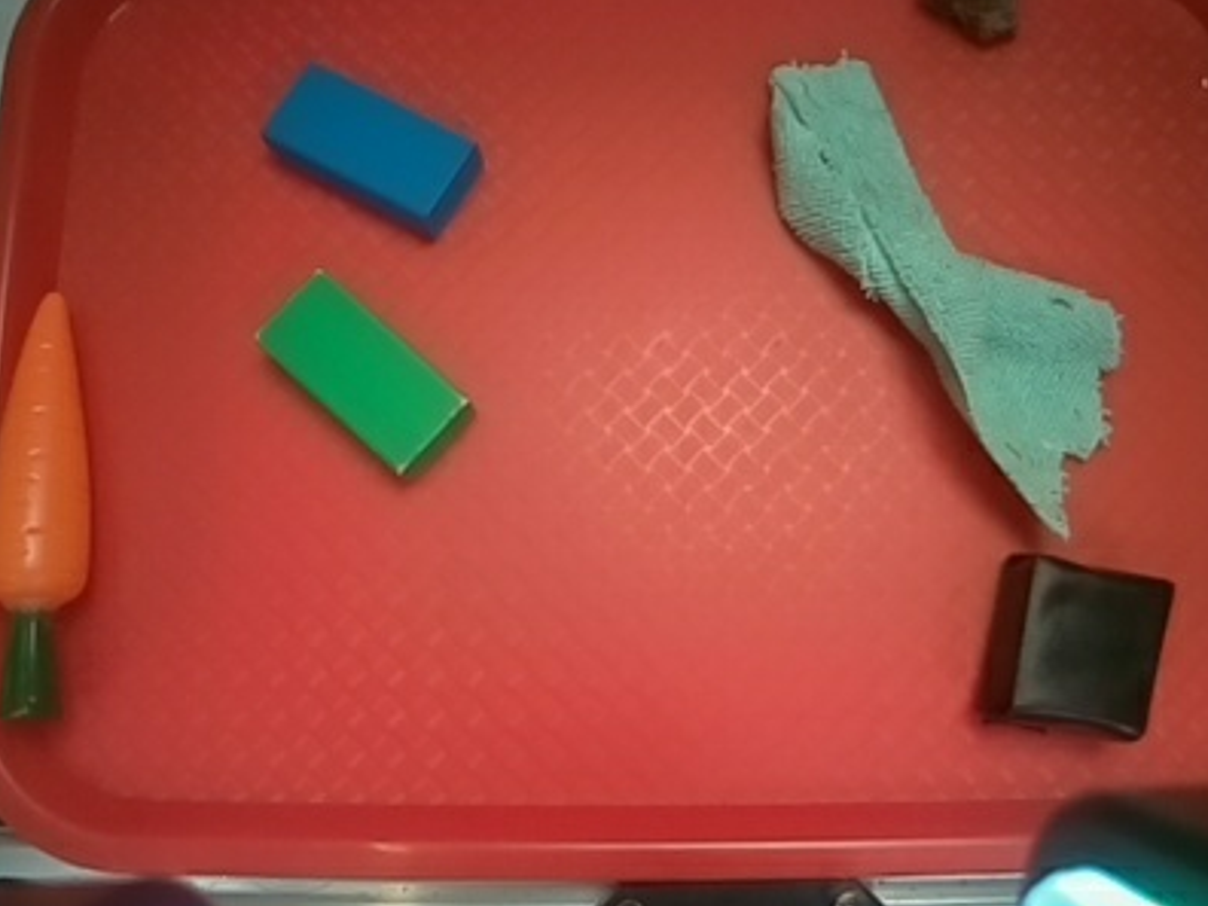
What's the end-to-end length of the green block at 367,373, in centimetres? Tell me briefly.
6.2 cm, roughly.
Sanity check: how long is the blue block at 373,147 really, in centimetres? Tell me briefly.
Around 6.4 cm long.
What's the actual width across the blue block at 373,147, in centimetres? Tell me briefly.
It's about 3.2 cm across.
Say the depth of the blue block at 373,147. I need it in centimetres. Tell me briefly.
29.8 cm from the camera.
